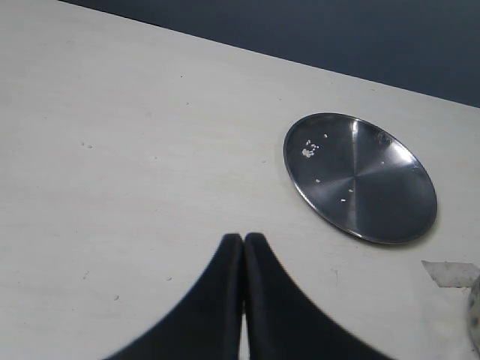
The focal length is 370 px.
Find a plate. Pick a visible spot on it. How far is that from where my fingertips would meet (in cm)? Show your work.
Where the fingertips would meet: pixel (243, 261), depth ≈ 12.0 cm
Plate: pixel (360, 178), depth ≈ 45.7 cm
Forward = object depth − fingertip depth = 45.7 − 12.0 = 33.7 cm
Right of the fingertips ≈ 14.9 cm
Down from the fingertips ≈ -1.4 cm
Distance = √(forward² + right² + down²) = √(33.7² + 14.9² + (-1.4)²) = 36.9 cm
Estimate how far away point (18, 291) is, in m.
0.282
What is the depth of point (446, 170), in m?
0.524
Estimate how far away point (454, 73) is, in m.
0.822
